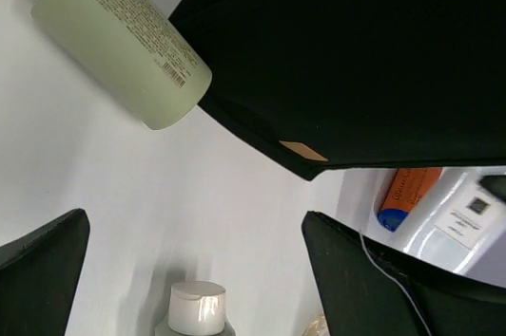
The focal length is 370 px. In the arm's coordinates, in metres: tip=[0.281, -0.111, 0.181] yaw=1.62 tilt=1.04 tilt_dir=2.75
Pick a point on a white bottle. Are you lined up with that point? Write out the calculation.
White bottle: at (456, 223)
Going straight down, the gripper lands at: (69, 203)
Offset right in the image: about 0.365 m
Offset up in the image: about -0.023 m
Image right, in the arm's axes = (cos(yaw), sin(yaw)) = (cos(1.62), sin(1.62)) = (-0.049, 0.999)
Image up, in the arm's axes = (-sin(yaw), cos(yaw)) = (-0.999, -0.049)
Move = offset right * image right + offset up * image up = 0.365 * (-0.049, 0.999) + (-0.023) * (-0.999, -0.049) = (0.005, 0.366) m
Target = tip + move = (0.281, -0.111) + (0.005, 0.366) = (0.286, 0.255) m
Length of the move = sqrt(0.005^2 + 0.366^2) = 0.366 m
Lined up (within 0.02 m)? 0.366 >= 0.02, so no
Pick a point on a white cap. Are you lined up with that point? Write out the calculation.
White cap: at (196, 313)
Going straight down, the gripper lands at: (69, 203)
Offset right in the image: about 0.086 m
Offset up in the image: about -0.087 m
Image right, in the arm's axes = (cos(yaw), sin(yaw)) = (cos(1.62), sin(1.62)) = (-0.049, 0.999)
Image up, in the arm's axes = (-sin(yaw), cos(yaw)) = (-0.999, -0.049)
Move = offset right * image right + offset up * image up = 0.086 * (-0.049, 0.999) + (-0.087) * (-0.999, -0.049) = (0.083, 0.090) m
Target = tip + move = (0.281, -0.111) + (0.083, 0.090) = (0.364, -0.021) m
Length of the move = sqrt(0.083^2 + 0.090^2) = 0.122 m
Lined up (within 0.02 m)? 0.122 >= 0.02, so no
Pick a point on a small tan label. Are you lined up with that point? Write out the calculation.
Small tan label: at (298, 147)
Going straight down, the gripper lands at: (69, 203)
Offset right in the image: about 0.214 m
Offset up in the image: about 0.056 m
Image right, in the arm's axes = (cos(yaw), sin(yaw)) = (cos(1.62), sin(1.62)) = (-0.049, 0.999)
Image up, in the arm's axes = (-sin(yaw), cos(yaw)) = (-0.999, -0.049)
Move = offset right * image right + offset up * image up = 0.214 * (-0.049, 0.999) + 0.056 * (-0.999, -0.049) = (-0.066, 0.211) m
Target = tip + move = (0.281, -0.111) + (-0.066, 0.211) = (0.215, 0.100) m
Length of the move = sqrt((-0.066)^2 + 0.211^2) = 0.221 m
Lined up (within 0.02 m)? 0.221 >= 0.02, so no
